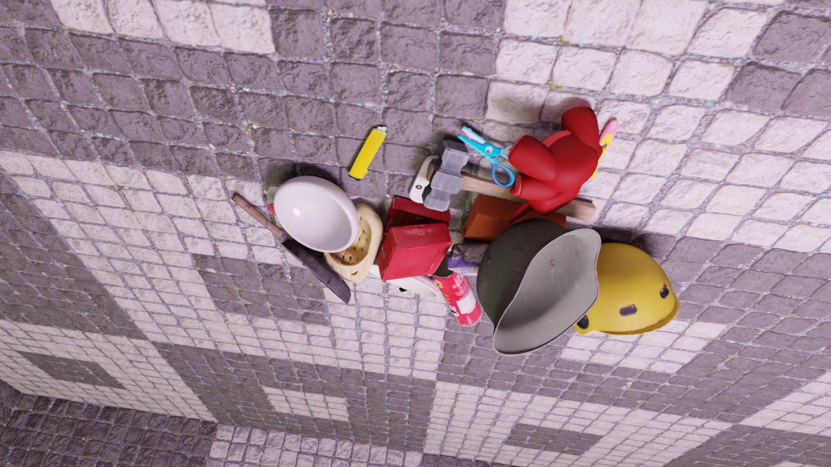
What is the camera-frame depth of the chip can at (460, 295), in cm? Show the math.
Edge pixels: (441, 261), (476, 323)
Actual size parallel to the image plane ≈ 16.6 cm
Apparent size = √((476 - 441)² + (323 - 261)²) = 71 px
Focal length ≈ 600 px
Depth = focal length × actual size / apparent size = 600 × 16.6 / 71 = 140.3 cm
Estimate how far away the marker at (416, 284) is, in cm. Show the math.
Edge pixels: (396, 285), (434, 283)
Actual size parallel to the image plane ≈ 9.1 cm
Apparent size = √((434 - 396)² + (285 - 283)²) = 38 px
Depth = focal length × actual size / apparent size = 600 × 9.1 / 38 = 143.7 cm
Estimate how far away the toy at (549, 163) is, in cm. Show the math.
Edge pixels: (589, 107), (510, 221)
Actual size parallel to the image plane ≈ 22.3 cm
Apparent size = √((589 - 510)² + (221 - 107)²) = 139 px
Depth = focal length × actual size / apparent size = 600 × 22.3 / 139 = 96.3 cm
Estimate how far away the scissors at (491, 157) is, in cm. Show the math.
Edge pixels: (463, 126), (512, 185)
Actual size parallel to the image plane ≈ 12.9 cm
Apparent size = √((512 - 463)² + (185 - 126)²) = 77 px
Depth = focal length × actual size / apparent size = 600 × 12.9 / 77 = 100.5 cm
